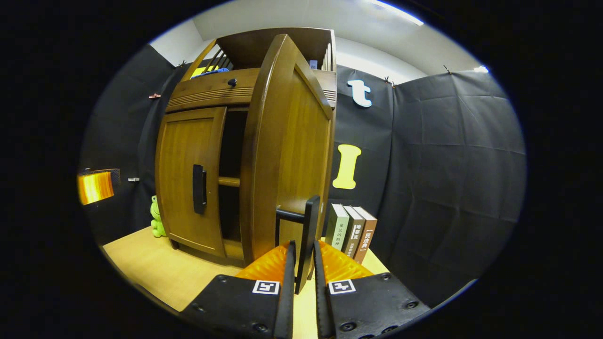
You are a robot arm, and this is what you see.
1. How far back from the lens is the point at [407, 102]? In mm, please. A rough figure will do.
813 millimetres
2. I'm trying to figure out if the point at [405, 128] or the point at [416, 258] is closer to the camera. Which?
The point at [416, 258]
3. Taking depth into account, what's the distance between the point at [280, 253] and the point at [405, 128]? In mm, please. A rough figure will do.
1139 millimetres
4. What's the range from the camera to the point at [280, 253]? In mm, please. A rough figure will do.
105 millimetres
5. Which of the two, the point at [378, 218] or the point at [362, 238], is further from the camera?
The point at [378, 218]
